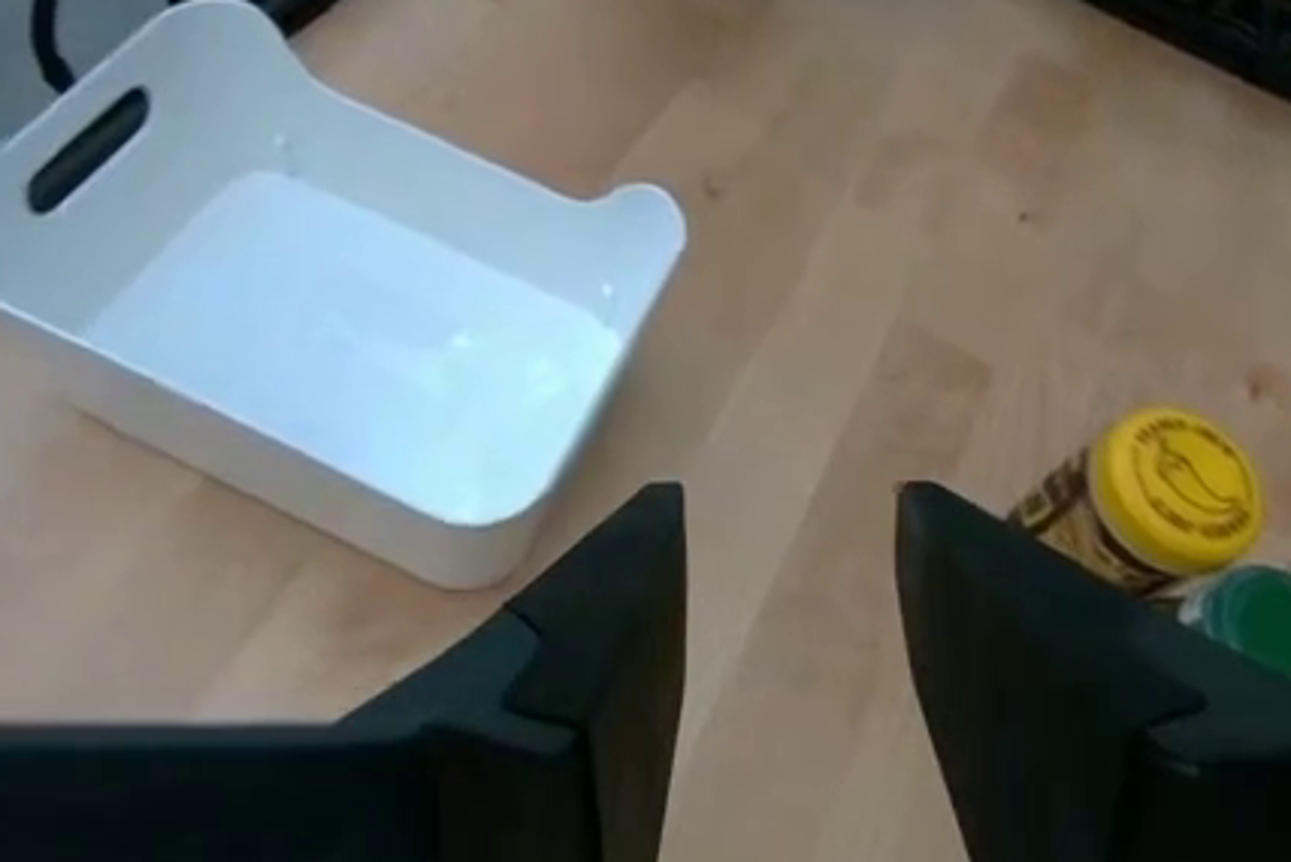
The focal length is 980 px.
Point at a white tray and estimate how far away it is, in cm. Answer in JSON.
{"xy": [318, 300], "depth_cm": 37.2}
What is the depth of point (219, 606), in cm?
31.2
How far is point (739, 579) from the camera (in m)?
0.351
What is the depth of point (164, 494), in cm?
32.7
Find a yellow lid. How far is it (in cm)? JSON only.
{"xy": [1174, 479], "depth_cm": 27.7}
